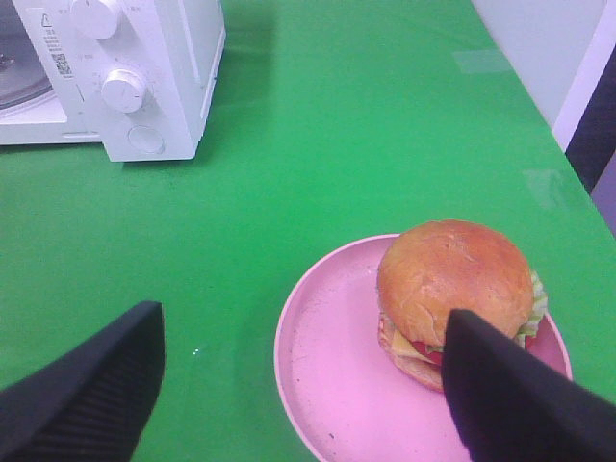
To line the gripper up with the pink plate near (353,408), it should move 36 millimetres to the right and 181 millimetres down.
Relative to the end effector, the round button near (144,139) falls on the left.
The left/right displacement of the burger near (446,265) relative to the tool tip is 92 millimetres to the right.
To be level with the round button near (144,139), the gripper must still advance 387 millimetres.
From where the picture was taken, the burger is about 310 millimetres away.
